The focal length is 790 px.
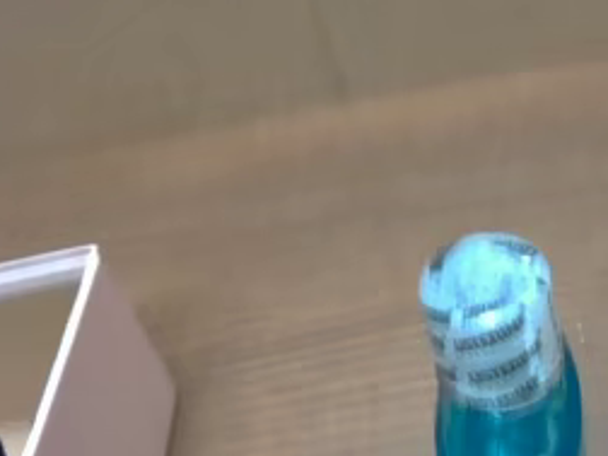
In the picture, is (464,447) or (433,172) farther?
(433,172)

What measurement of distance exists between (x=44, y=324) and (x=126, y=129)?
33.1cm

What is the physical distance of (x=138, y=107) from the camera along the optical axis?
66.4cm

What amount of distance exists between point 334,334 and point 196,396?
80mm

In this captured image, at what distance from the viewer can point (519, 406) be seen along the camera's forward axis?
0.18 m

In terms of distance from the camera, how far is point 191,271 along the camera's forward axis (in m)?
0.51

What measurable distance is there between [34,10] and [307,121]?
0.23 meters

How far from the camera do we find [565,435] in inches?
7.46

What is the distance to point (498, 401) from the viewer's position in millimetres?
185

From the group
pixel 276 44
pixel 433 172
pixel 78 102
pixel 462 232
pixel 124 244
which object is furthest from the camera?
pixel 78 102

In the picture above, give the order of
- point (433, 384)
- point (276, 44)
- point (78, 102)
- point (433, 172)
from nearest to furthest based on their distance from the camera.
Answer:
point (433, 384) < point (433, 172) < point (276, 44) < point (78, 102)

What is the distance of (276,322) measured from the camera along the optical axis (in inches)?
17.77

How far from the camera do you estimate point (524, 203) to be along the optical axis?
0.47 m

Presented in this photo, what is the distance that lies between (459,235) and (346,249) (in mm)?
71

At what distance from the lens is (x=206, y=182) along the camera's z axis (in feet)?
1.96

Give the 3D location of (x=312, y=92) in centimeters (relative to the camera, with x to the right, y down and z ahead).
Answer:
(0.8, -11.0, 63.5)

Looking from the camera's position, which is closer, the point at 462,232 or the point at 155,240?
the point at 462,232

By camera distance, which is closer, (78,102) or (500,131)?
(500,131)

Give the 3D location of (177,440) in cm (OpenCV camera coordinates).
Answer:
(-6.2, 10.6, 40.5)

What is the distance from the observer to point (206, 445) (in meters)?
0.40

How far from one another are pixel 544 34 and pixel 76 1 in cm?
36.0

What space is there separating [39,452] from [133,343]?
0.325ft

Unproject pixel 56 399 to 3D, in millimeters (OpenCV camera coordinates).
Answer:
(-93, 65, 308)
